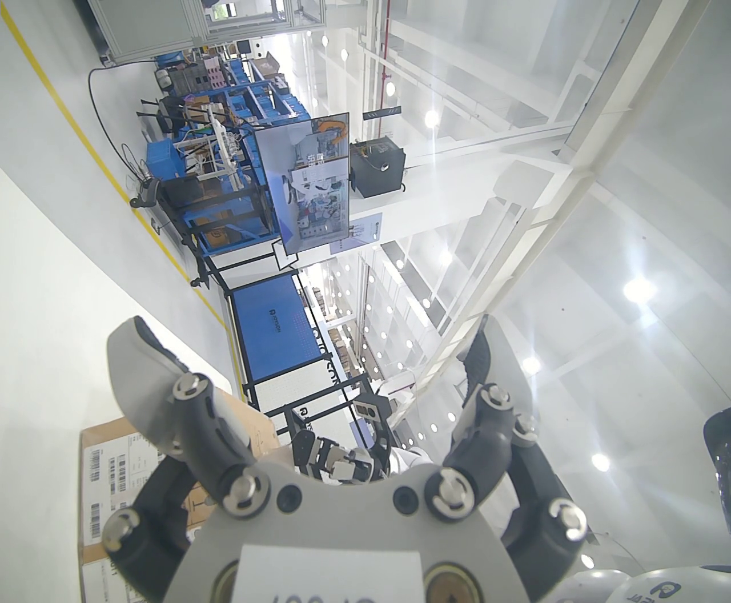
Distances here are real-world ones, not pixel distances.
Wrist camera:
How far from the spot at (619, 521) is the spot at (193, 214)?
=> 7.62 m
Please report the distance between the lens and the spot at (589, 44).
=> 2.70 m
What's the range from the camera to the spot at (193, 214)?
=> 2.72 m
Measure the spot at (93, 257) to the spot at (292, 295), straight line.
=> 2.71 m
